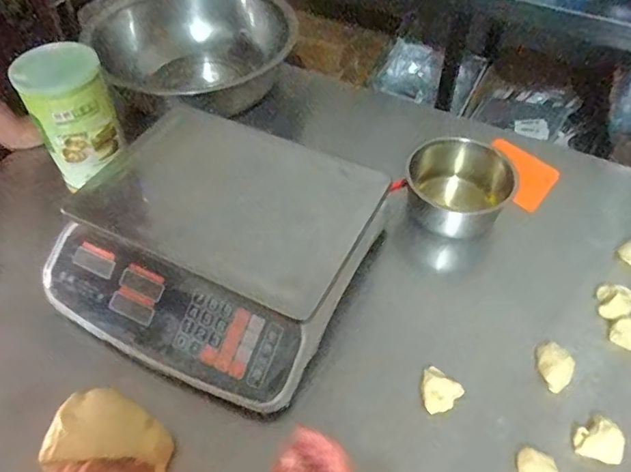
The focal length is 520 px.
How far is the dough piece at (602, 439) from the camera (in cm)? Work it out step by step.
Edge pixels: (572, 439), (625, 439)
Physical size ≈ 5.3 cm
Size in the image = 625 - 572 = 53 px
Distance from the camera = focal length · physical size / size in the image = 520 · 5.3 / 53 = 52.0 cm
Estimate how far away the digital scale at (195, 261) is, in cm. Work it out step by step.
Edge pixels: (65, 202), (333, 315)
Physical size ≈ 34.4 cm
Size in the image = √((333 - 65)² + (315 - 202)²) = 291 px
Distance from the camera = focal length · physical size / size in the image = 520 · 34.4 / 291 = 61.5 cm
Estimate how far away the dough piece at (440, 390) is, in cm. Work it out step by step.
Edge pixels: (432, 365), (432, 415)
Physical size ≈ 5.3 cm
Size in the image = 415 - 365 = 50 px
Distance from the camera = focal length · physical size / size in the image = 520 · 5.3 / 50 = 55.1 cm
